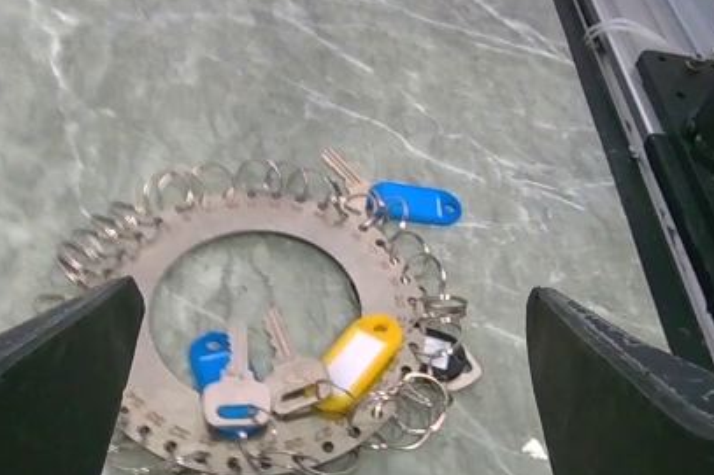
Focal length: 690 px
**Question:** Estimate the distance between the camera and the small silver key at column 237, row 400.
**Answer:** It's about 25.5 cm away.

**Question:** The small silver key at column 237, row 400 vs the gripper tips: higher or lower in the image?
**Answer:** The small silver key at column 237, row 400 is lower in the image.

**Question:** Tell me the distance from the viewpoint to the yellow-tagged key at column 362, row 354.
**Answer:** Approximately 26.9 cm.

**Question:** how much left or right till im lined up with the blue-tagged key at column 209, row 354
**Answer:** Maybe 5.3 cm to the left.

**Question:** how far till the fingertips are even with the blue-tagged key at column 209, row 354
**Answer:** 4.9 cm.

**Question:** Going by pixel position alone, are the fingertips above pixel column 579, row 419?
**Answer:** Yes.

